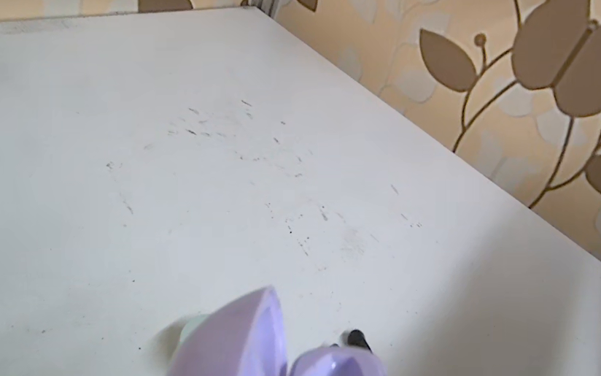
Question: I want to know how far the point at column 392, row 170 is from the camera.
Answer: 58 cm.

Question: How far off is the point at column 322, row 164 from whoever took this picture?
Answer: Around 53 cm.

Question: Could you estimate how far the point at column 195, row 43 is from the camera?
Answer: Approximately 64 cm.

Question: What's the distance to the point at column 408, row 13 from the camera position?
Answer: I'd estimate 73 cm.

